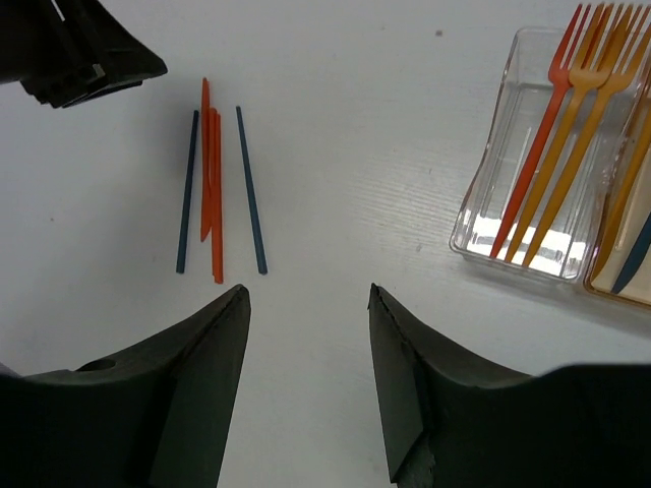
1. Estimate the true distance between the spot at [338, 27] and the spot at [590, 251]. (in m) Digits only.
0.310
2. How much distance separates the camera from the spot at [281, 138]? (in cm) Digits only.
40.8
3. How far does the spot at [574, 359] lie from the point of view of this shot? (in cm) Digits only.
28.5
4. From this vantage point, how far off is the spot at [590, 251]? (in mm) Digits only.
287
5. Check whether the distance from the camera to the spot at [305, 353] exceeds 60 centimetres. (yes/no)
No.
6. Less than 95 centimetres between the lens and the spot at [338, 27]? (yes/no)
Yes.
